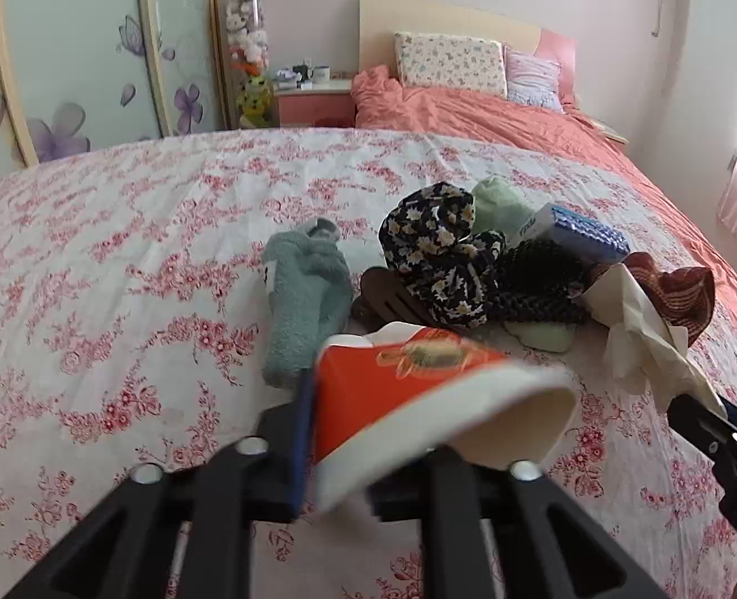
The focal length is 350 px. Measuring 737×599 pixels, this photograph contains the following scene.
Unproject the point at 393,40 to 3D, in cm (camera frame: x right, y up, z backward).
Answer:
(19.2, 155.0, -166.1)

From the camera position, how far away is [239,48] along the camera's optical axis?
157.5 centimetres

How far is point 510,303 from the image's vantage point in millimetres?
174

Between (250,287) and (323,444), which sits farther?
(250,287)

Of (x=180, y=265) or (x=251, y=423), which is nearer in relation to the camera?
(x=251, y=423)

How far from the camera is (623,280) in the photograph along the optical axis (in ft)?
0.452

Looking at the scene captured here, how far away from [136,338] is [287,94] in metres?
1.934

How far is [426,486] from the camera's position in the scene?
6.5cm

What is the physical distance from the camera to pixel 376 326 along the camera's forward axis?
0.607 ft

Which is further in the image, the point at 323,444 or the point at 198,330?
the point at 198,330

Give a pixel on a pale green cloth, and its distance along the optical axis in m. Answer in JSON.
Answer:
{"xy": [497, 205], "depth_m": 0.216}

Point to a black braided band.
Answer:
(539,287)

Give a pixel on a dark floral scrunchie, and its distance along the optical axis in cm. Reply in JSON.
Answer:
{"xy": [440, 252], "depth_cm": 16.9}

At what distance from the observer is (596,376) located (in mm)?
176

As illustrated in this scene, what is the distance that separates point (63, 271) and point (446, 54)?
2.105 meters

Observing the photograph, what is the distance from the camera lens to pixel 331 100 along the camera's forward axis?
5.566ft

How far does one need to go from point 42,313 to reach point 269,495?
247 millimetres

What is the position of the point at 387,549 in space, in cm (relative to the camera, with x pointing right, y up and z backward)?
(1.0, -10.0, -11.3)

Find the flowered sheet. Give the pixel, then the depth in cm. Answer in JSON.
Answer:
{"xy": [112, 263], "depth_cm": 21.1}

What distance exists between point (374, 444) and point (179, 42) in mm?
1996

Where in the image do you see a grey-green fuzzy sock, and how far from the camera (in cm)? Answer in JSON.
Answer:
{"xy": [302, 299], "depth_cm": 16.1}

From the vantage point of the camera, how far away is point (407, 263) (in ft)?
0.577

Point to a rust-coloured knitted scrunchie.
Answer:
(675,291)
